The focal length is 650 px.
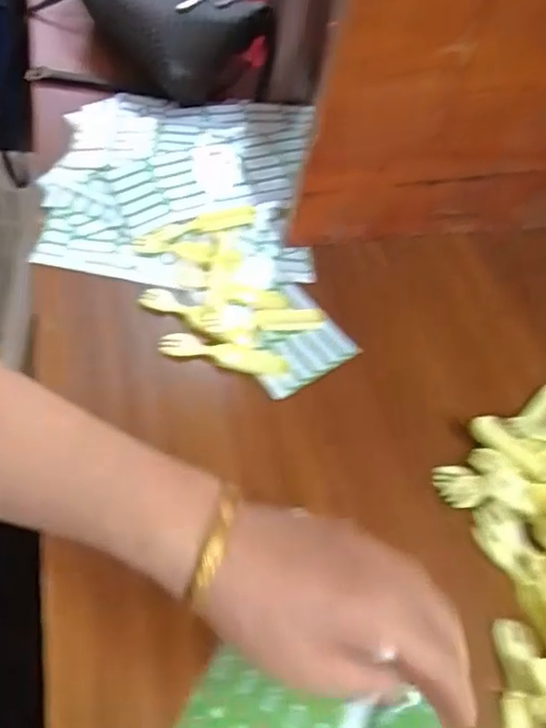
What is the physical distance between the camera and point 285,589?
32.3cm

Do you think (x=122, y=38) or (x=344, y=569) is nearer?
(x=344, y=569)

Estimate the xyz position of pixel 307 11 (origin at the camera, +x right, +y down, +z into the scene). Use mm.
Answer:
(37, -381, 666)

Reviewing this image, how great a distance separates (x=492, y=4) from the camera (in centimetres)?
47.9

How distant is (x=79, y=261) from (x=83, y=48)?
1.390 ft

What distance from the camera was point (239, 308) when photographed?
57.0cm

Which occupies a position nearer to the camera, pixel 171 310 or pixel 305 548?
pixel 305 548

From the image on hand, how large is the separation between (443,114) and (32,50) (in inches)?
23.50

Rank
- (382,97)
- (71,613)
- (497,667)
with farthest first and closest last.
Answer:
(382,97) → (497,667) → (71,613)

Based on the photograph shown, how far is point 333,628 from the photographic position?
1.060 ft

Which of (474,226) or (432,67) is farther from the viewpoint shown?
(474,226)

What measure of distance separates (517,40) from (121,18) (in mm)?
484

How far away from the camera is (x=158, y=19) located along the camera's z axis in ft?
2.315

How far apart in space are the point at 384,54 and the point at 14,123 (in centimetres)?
132.0

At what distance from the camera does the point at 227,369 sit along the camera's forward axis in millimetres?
539

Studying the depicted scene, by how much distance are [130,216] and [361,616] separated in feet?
1.367

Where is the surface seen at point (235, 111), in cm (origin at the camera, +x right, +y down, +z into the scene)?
(-4.3, -29.0, 71.3)

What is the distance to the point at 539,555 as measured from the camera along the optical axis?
1.632 feet

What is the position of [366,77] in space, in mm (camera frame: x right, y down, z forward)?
(72, -223, 490)

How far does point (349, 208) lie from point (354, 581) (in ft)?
1.252

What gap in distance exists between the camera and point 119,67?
78.9cm

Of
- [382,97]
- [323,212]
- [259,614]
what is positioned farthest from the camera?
[323,212]

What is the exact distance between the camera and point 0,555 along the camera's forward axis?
63.7cm
